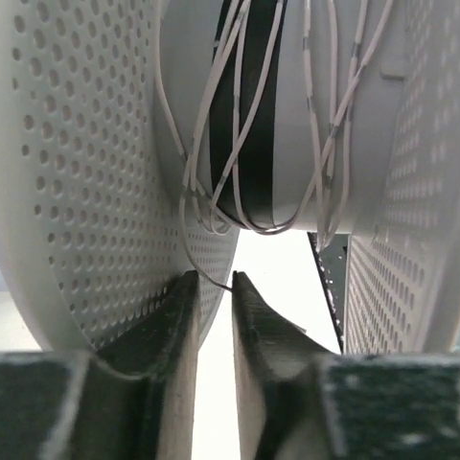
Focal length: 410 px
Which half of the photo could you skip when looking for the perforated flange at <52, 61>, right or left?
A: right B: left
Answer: A
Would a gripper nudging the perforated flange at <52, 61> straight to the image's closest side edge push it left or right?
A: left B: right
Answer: A
